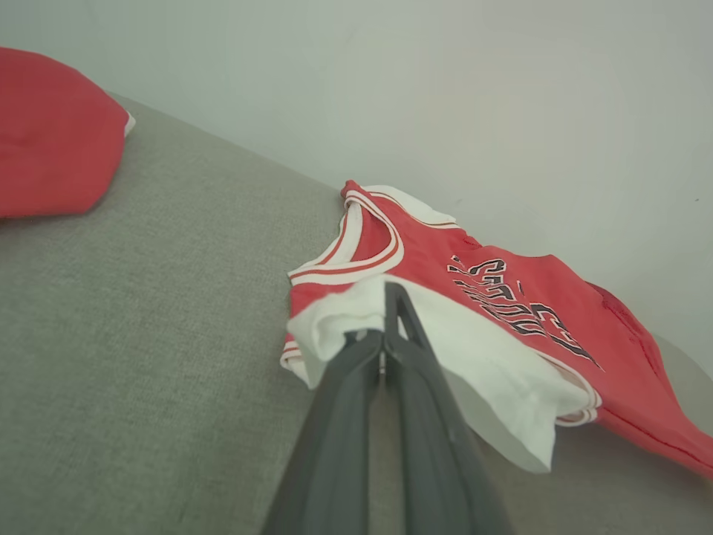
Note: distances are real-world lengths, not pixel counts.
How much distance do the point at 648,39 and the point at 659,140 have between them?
15.5cm

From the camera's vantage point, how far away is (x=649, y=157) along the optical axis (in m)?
0.556

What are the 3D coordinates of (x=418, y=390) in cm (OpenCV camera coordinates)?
(1.2, 2.5, 7.1)

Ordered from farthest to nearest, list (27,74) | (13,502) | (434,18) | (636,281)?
(636,281) > (434,18) > (27,74) > (13,502)

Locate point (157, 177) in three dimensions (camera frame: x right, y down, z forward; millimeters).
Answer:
(-151, -68, 276)

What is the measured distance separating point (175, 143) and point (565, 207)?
59.4 cm

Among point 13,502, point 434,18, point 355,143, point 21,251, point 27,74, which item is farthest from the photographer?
point 355,143

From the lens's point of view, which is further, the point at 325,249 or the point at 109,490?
the point at 325,249

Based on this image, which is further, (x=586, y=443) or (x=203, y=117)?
(x=203, y=117)

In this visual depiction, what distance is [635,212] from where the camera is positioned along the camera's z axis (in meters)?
0.608

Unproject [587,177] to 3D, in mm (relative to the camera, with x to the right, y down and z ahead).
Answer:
(381, -148, 579)

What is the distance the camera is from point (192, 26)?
0.477 meters

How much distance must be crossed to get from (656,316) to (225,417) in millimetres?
915

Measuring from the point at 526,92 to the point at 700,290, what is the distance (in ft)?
1.920

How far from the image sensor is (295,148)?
0.564 metres

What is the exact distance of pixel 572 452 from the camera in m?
0.248

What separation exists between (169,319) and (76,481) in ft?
0.265

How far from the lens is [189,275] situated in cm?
21.6

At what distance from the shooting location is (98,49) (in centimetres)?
49.3

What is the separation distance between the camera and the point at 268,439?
6.56 inches

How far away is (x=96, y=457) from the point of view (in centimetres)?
13.7

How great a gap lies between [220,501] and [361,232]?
0.229m

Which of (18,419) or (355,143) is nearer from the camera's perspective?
(18,419)
